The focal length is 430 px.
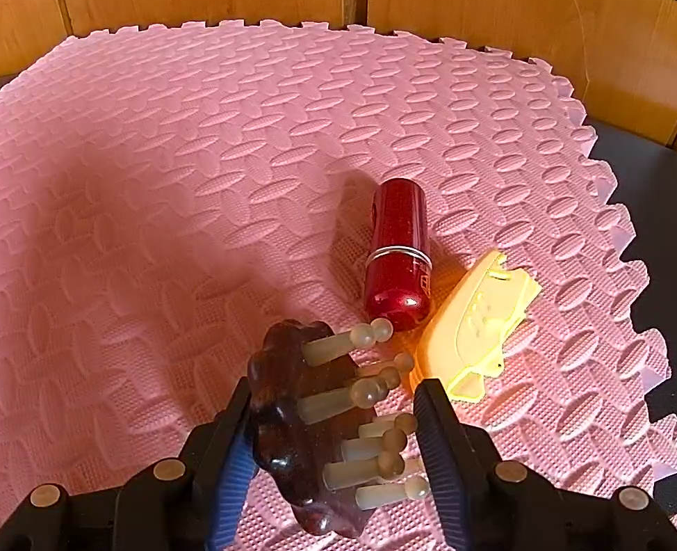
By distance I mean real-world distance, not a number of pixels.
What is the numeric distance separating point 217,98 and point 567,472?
30.7cm

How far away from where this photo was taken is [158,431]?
14.3 centimetres

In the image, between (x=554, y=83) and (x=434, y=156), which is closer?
(x=434, y=156)

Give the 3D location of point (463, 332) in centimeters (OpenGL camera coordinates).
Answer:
(4.3, -2.0, -14.2)

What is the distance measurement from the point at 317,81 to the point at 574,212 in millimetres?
204

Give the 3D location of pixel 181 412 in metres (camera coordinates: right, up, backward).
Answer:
(-0.059, -0.051, -0.148)

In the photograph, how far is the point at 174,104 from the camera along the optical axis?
0.920ft

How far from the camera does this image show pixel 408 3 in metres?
0.352

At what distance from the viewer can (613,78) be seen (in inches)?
13.65

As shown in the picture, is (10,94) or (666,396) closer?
(666,396)

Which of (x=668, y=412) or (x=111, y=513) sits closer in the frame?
(x=111, y=513)

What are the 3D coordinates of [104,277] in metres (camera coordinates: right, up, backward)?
(-0.113, -0.001, -0.185)

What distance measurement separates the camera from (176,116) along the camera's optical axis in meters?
0.270

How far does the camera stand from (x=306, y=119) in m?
0.266

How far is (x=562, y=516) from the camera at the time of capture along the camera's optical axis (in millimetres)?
62

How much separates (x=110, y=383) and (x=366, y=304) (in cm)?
10.9

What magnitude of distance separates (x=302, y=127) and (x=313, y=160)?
36 mm

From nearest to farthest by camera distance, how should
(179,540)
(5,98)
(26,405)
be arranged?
(179,540)
(26,405)
(5,98)

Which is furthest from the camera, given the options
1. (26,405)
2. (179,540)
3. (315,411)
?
(26,405)

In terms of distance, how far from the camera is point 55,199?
219 mm

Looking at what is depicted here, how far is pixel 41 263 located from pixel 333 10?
35.4 centimetres

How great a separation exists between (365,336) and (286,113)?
20.3 cm

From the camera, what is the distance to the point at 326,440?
0.095 m
